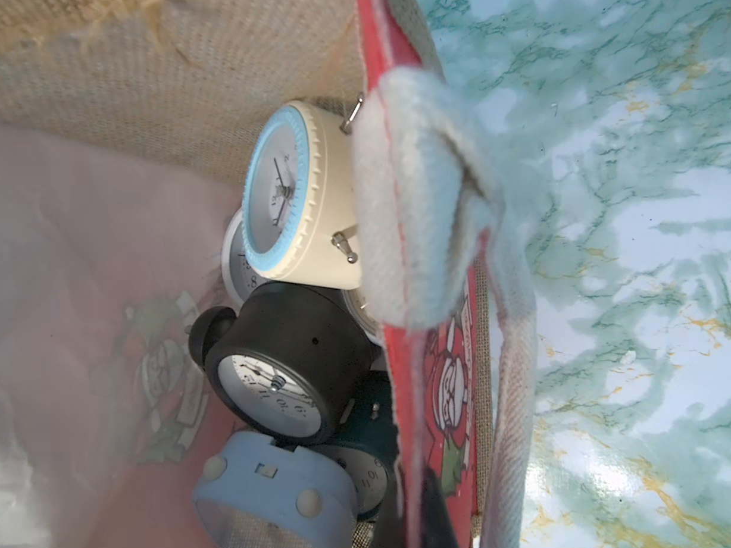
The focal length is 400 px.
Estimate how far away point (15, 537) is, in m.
0.15
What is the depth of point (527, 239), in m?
0.29
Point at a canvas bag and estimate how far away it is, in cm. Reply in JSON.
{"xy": [130, 35], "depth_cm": 10.8}
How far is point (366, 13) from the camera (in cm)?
6.6
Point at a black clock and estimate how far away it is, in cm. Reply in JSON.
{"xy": [285, 358], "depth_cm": 20.9}
